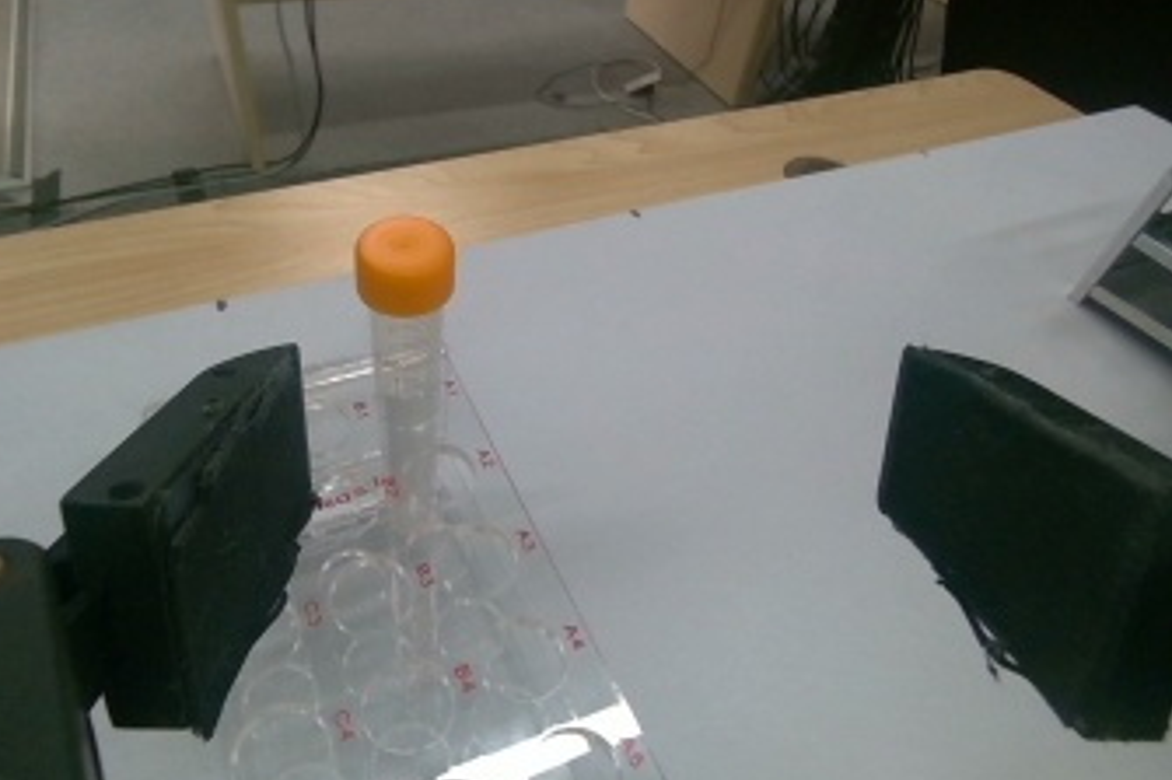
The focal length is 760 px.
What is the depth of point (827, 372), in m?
0.315
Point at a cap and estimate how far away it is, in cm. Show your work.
Location: (404, 264)
Endpoints: (355, 265), (456, 265)
Apparent span = 456 - 355 = 101 px
Actual span ≈ 2.1 cm
Distance from the camera = focal length * actual span / apparent span = 760 * 2.1 / 101 = 15.8 cm
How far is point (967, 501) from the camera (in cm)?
8.7
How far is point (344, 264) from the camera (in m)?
0.368
